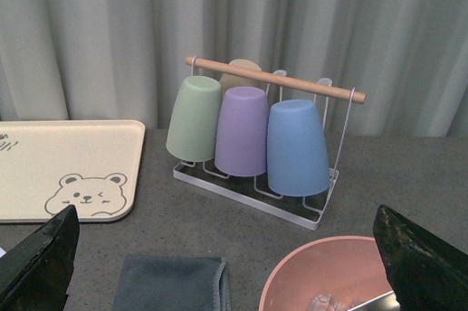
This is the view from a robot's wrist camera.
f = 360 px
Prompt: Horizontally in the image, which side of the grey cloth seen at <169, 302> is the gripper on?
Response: right

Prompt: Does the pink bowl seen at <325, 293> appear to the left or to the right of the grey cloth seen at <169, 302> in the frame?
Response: right

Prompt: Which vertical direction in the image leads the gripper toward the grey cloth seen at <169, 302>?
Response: down

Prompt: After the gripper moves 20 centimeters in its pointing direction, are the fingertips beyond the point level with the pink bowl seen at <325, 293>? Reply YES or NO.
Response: YES.

